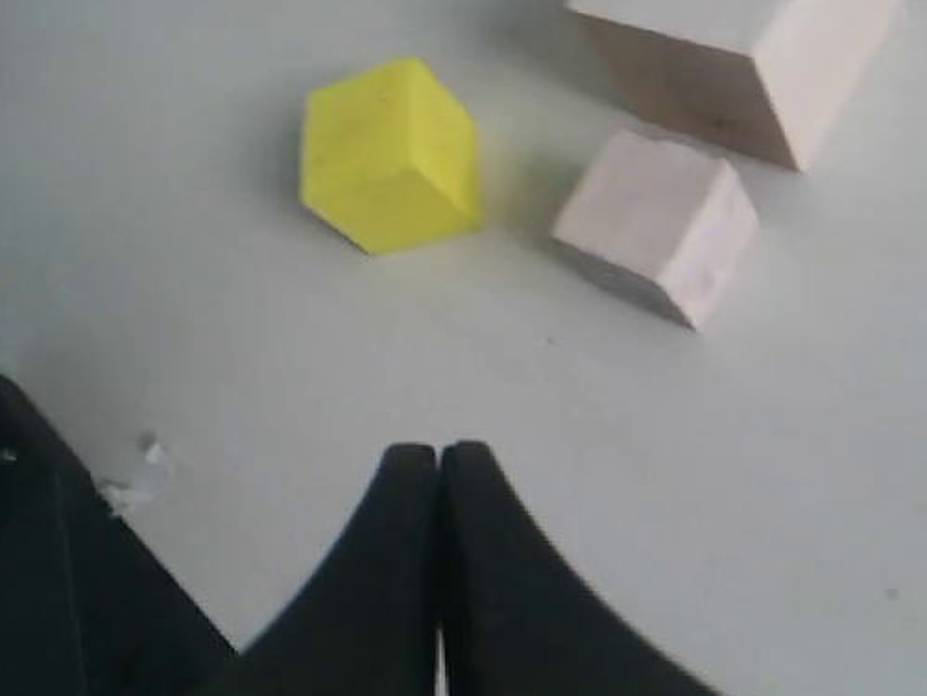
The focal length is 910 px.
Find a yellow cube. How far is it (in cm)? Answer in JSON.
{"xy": [390, 163], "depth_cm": 38.3}
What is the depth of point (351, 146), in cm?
39.9
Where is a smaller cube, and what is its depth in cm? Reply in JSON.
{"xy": [658, 224], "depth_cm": 31.9}
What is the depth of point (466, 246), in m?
0.422
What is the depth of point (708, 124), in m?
0.366
